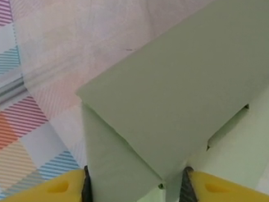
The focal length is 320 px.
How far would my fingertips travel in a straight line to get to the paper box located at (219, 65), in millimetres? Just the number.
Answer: 47
